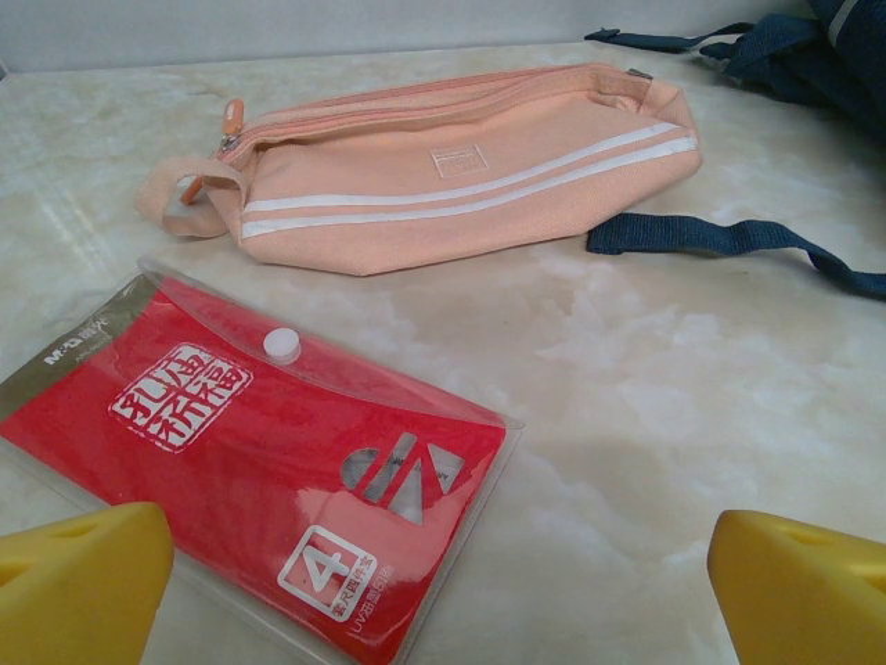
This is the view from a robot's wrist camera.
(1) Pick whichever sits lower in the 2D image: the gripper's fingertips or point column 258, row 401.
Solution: The gripper's fingertips
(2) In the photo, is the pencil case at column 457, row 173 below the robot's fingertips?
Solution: No
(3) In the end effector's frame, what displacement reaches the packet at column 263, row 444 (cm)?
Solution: Left: 5.4 centimeters; down: 3.2 centimeters; forward: 6.7 centimeters
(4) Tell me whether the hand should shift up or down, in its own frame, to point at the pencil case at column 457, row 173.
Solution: Up
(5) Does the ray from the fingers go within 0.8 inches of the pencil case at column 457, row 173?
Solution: No
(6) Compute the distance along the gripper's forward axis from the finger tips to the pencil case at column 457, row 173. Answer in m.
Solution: 0.185 meters
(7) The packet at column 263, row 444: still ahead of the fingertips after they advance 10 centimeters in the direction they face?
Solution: No
